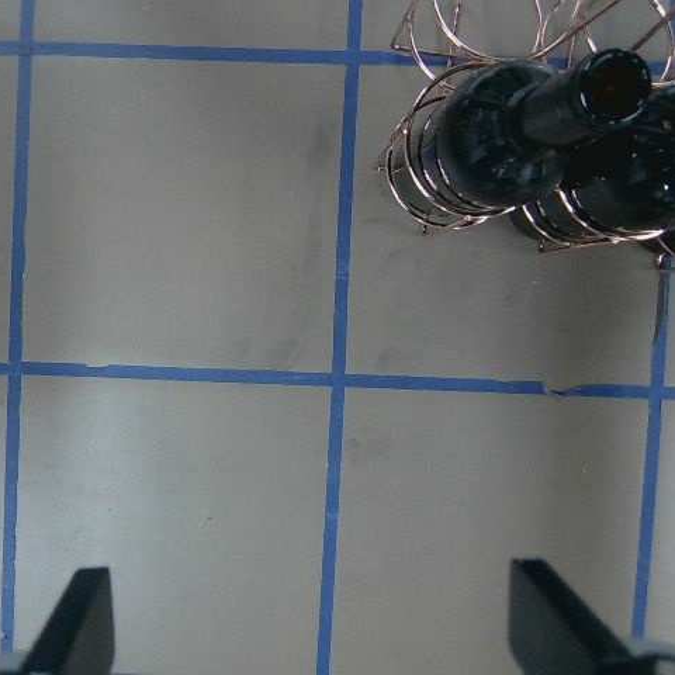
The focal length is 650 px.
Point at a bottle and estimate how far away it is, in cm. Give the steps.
Position in the image: (499, 139)
Endpoints: (483, 67), (565, 158)
Span in the image = sqrt((565 - 483)^2 + (158 - 67)^2) = 122 px
True span ≈ 5.9 cm
Depth = focal length * true span / span in the image = 650 * 5.9 / 122 = 31.4 cm
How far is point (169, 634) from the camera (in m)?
0.50
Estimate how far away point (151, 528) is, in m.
0.50
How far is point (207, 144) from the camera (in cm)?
48.2
